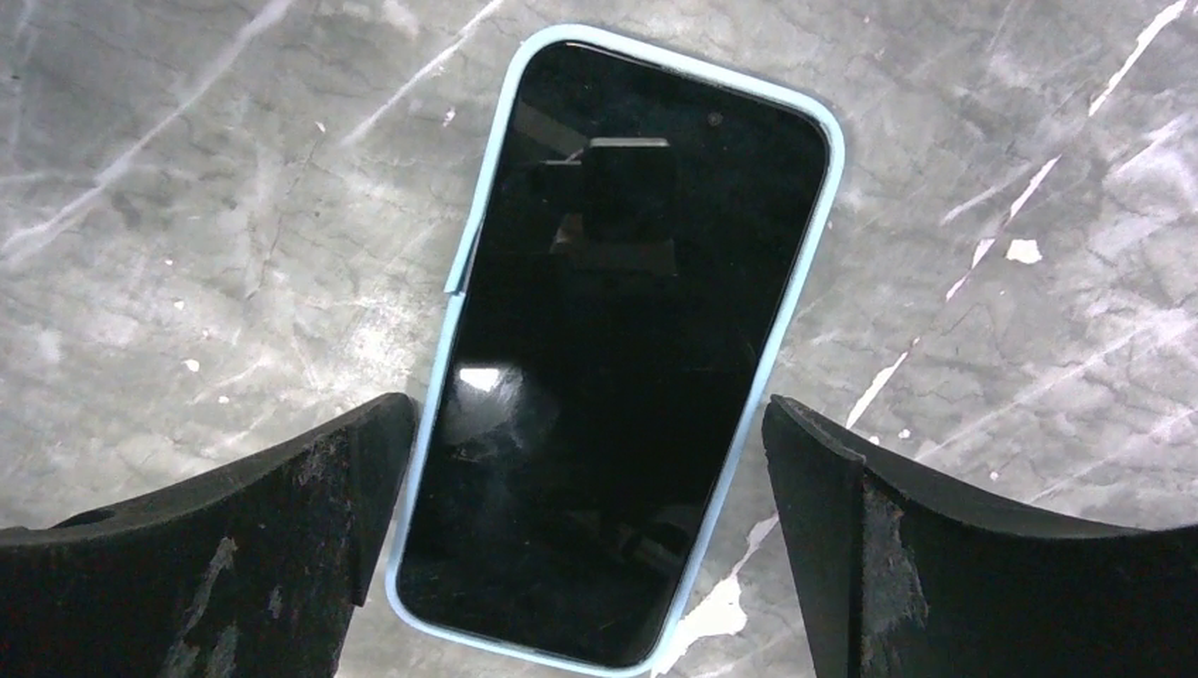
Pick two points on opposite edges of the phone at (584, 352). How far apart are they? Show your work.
True size ~ 7.8 cm
Edges: (448, 309), (756, 407)
Size in pixels = sqrt((756 - 448)**2 + (407 - 309)**2) = 323 px
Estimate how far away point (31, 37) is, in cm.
13.4
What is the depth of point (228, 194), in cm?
14.3
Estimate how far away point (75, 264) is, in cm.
14.6
